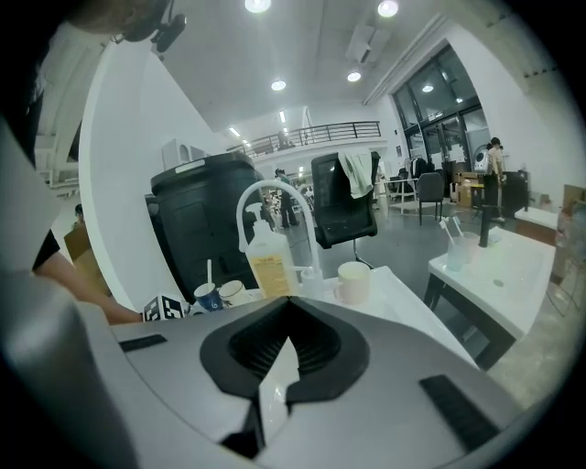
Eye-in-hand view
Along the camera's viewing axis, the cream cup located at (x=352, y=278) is 312 millimeters out.
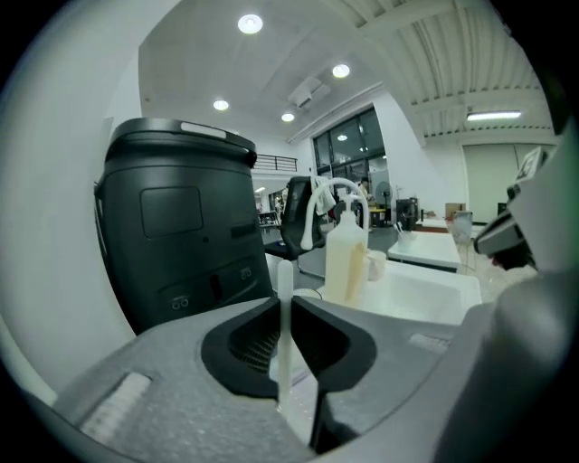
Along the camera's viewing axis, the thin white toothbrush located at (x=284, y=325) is 97 millimeters out.
